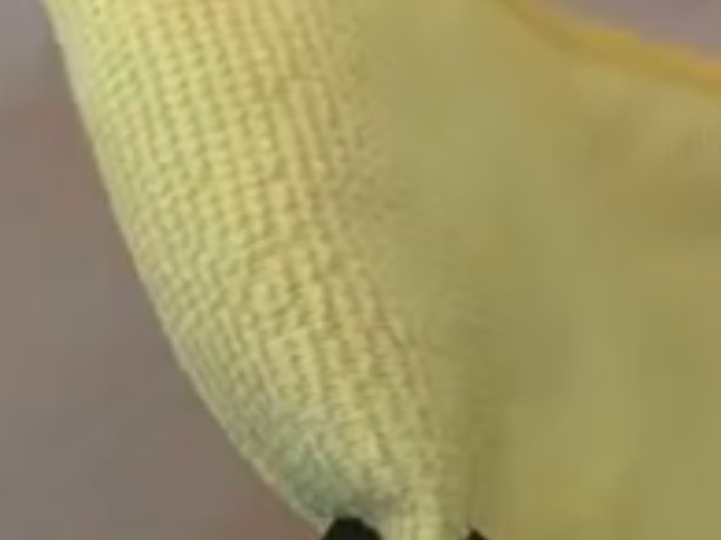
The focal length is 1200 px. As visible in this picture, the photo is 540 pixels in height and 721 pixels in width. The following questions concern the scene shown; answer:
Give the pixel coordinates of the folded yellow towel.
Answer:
(526, 245)

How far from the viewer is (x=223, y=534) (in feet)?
0.672

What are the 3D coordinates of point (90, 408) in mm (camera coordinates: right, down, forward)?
(-47, 24, 206)

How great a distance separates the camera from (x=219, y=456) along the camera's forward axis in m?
0.206

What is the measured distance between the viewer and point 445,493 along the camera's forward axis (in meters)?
0.107

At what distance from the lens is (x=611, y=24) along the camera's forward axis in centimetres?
20.8

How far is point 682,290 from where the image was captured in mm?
188

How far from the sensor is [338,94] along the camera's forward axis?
12.2 cm

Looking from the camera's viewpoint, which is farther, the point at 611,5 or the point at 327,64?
the point at 611,5

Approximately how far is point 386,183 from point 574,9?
99 mm

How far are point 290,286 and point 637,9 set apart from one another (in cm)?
11.8

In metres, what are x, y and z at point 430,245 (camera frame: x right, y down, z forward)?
(0.007, -0.002, 0.124)

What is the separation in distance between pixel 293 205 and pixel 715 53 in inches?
4.59

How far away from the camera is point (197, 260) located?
0.117 m

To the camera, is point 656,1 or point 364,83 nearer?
point 364,83

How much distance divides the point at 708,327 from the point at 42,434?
4.44 inches

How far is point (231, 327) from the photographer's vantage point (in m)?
0.114
